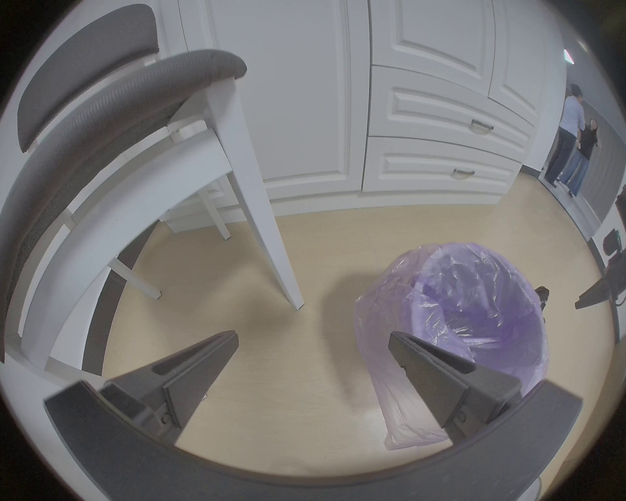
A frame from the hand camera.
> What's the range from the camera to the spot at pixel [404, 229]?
52.6 cm
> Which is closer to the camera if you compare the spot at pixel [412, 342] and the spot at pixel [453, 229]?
the spot at pixel [412, 342]
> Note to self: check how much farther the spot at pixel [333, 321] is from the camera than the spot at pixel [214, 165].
26.0 cm
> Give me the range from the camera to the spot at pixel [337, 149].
41.8 cm
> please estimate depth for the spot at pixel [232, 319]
39.4 cm
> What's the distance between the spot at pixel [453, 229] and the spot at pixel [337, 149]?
50.1 cm
